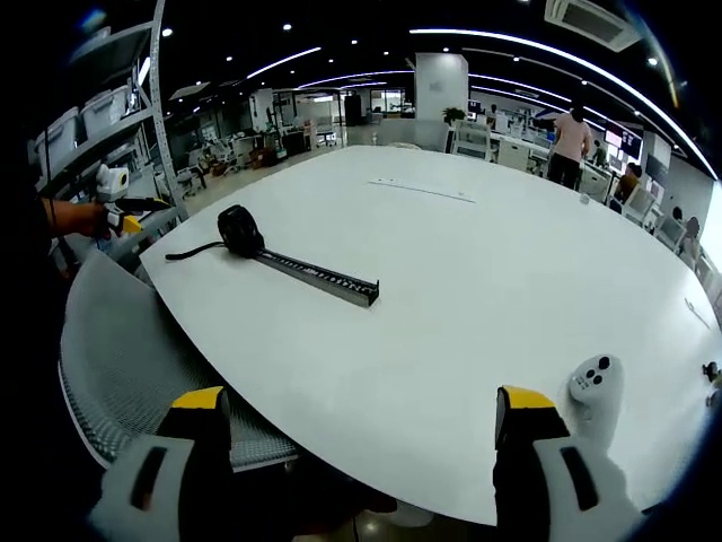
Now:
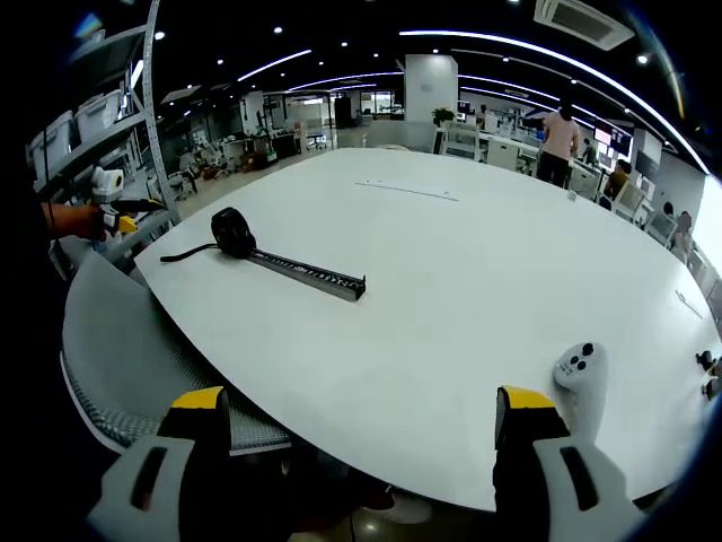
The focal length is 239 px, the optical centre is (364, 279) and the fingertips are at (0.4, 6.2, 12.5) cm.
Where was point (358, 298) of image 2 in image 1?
[370, 304]
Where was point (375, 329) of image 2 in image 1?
[386, 335]
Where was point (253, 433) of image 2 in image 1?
[255, 445]
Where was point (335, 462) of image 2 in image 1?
[338, 473]
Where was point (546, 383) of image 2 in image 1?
[560, 395]
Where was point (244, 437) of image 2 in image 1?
[249, 452]
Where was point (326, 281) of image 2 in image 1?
[337, 285]
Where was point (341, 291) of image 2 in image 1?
[352, 296]
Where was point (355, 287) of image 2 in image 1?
[368, 292]
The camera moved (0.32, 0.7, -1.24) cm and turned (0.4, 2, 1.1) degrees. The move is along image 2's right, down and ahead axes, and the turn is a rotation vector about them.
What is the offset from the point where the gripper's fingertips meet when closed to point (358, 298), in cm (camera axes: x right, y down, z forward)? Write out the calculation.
Same point in image 1: (370, 304)
Lens distortion: small
Without the rotation = (370, 304) rotated by (-0.4, -2, -1.1) degrees = (362, 306)
Shift in y = 306 - 298 = 8 px, too small to triangulate
Depth ~ 30.0 cm
Right of the camera = (x - centre x) * depth / focal length = (358 - 364) * 30.0 / 239 = -0.8 cm
Down from the camera = (y - centre y) * depth / focal length = (298 - 279) * 30.0 / 239 = 2.4 cm
Offset = (right, down, depth) - fingertips = (-0.8, 2.4, 30.0) - (0.4, 6.2, 12.5) = (-1.2, -3.8, 17.5) cm
Between the fingers? no
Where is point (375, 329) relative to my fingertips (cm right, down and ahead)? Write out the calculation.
Same point in image 1: (386, 335)
Lens distortion: small
Without the rotation = (386, 335) rotated by (-0.4, -2, -1.1) degrees = (379, 336)
Shift in y = 336 - 329 = 7 px, too small to triangulate
Depth ~ 26.6 cm
Right of the camera = (x - centre x) * depth / focal length = (375 - 364) * 26.6 / 239 = 1.2 cm
Down from the camera = (y - centre y) * depth / focal length = (329 - 279) * 26.6 / 239 = 5.6 cm
Offset = (right, down, depth) - fingertips = (1.2, 5.6, 26.6) - (0.4, 6.2, 12.5) = (0.8, -0.6, 14.1) cm
Between the fingers? no
